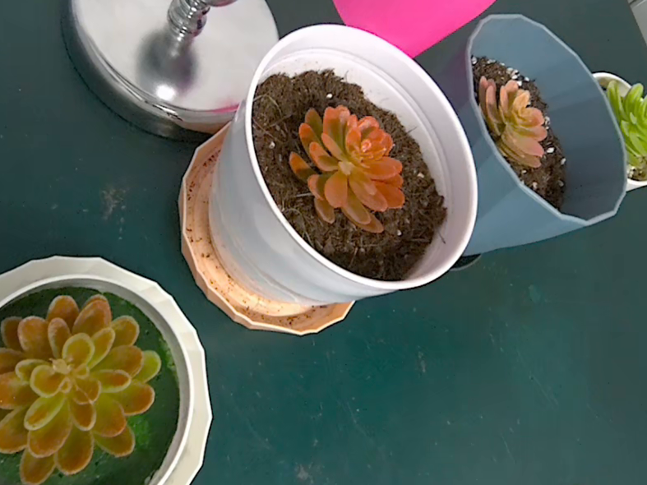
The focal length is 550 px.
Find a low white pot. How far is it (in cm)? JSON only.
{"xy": [277, 266], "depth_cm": 25.8}
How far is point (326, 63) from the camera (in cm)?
29.7
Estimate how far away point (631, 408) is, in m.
0.465
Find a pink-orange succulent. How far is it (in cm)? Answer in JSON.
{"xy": [354, 173], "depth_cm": 26.9}
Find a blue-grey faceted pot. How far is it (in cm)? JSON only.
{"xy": [519, 218], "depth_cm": 31.8}
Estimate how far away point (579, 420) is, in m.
0.432
